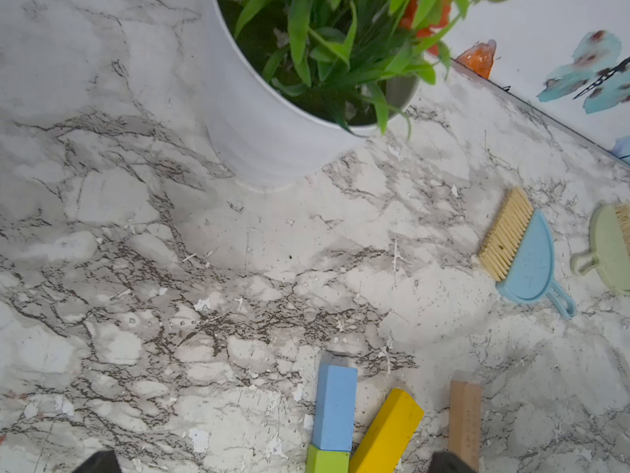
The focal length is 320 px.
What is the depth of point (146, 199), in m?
0.236
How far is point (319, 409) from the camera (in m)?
0.257
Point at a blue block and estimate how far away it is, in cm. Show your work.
Location: (334, 415)
Edge pixels: (315, 406), (354, 410)
Size in the image = √((354 - 315)² + (410 - 406)²) = 39 px
Actual size ≈ 3.2 cm
Depth = focal length × actual size / size in the image = 320 × 3.2 / 39 = 26.3 cm
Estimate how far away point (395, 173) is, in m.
0.324
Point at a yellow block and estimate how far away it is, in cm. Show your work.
Location: (373, 463)
Edge pixels: (363, 438), (400, 458)
Size in the image = √((400 - 363)² + (458 - 438)²) = 42 px
Actual size ≈ 3.4 cm
Depth = focal length × actual size / size in the image = 320 × 3.4 / 42 = 25.9 cm
